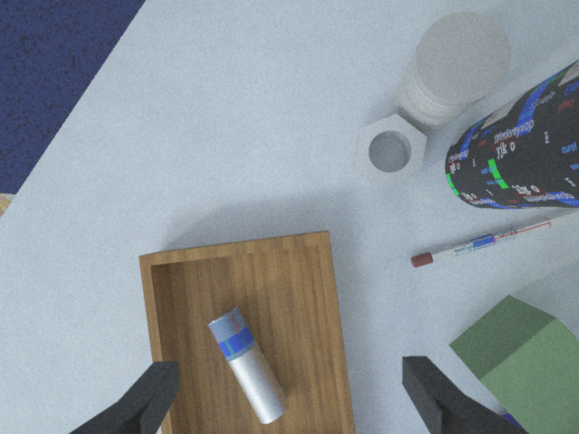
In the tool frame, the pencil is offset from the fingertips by 12.5 cm right, 2.7 cm up and 10.1 cm forward.
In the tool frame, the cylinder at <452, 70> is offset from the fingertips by 7.6 cm right, 11.3 cm up and 6.2 cm forward.
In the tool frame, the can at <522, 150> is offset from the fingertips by 8.5 cm right, 7.3 cm up and 2.2 cm forward.
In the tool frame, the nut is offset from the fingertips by 6.6 cm right, 8.9 cm up and 10.5 cm forward.
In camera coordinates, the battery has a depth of 21.6 cm.
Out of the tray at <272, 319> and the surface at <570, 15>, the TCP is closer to the tray.
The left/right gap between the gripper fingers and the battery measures 2.4 cm left.
